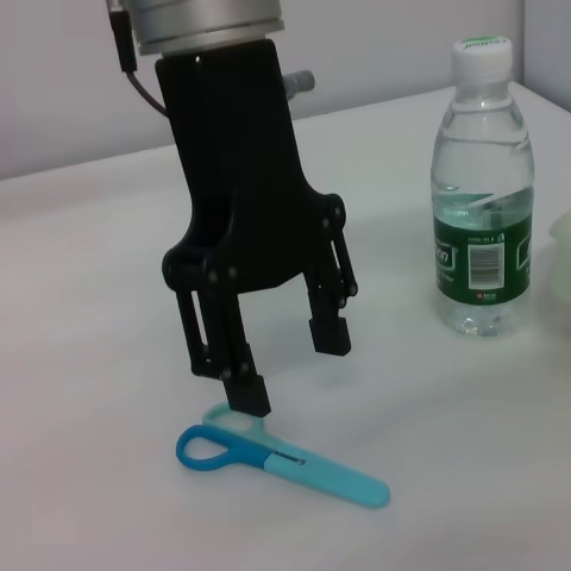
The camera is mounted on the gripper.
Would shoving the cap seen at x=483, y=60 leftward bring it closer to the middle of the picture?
yes

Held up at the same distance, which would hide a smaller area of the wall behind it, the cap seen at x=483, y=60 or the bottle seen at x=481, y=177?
the cap

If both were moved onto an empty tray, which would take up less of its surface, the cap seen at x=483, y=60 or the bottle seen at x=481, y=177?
the cap

